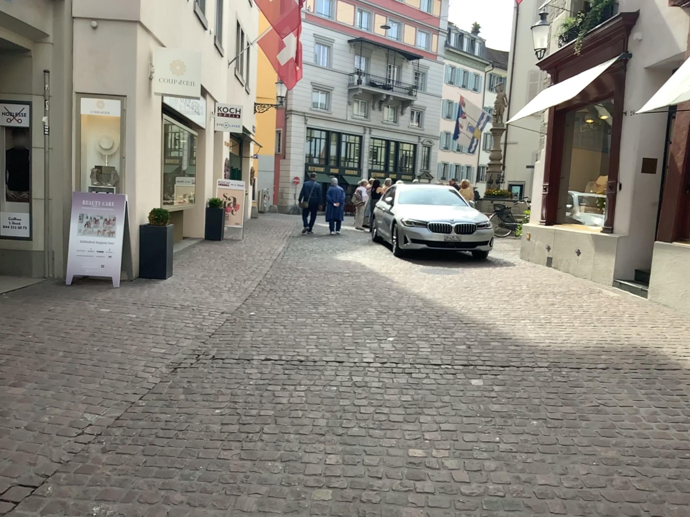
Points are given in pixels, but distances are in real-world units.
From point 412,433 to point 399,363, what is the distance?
1209 millimetres

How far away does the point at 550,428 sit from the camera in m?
3.20

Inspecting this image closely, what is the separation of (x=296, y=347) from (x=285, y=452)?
6.07 ft

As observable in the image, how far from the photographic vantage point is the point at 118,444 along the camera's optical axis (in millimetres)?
3010

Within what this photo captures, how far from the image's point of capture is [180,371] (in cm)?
414

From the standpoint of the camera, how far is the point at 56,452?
2.90 meters

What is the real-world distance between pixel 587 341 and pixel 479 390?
1726 mm

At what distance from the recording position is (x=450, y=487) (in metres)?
2.60

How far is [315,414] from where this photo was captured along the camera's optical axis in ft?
11.1

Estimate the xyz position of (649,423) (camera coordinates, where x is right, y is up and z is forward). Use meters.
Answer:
(1.77, -0.94, 3.30)

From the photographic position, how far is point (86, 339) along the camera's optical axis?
4.80 meters

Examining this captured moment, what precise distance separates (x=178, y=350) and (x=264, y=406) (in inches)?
55.2

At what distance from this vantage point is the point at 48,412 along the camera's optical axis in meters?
3.37

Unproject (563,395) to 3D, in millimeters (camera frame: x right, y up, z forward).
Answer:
(1423, -872, 3676)

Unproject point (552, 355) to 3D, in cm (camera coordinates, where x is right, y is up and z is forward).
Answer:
(168, -76, 456)

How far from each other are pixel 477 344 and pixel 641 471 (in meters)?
2.13

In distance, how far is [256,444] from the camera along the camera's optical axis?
3.02 meters
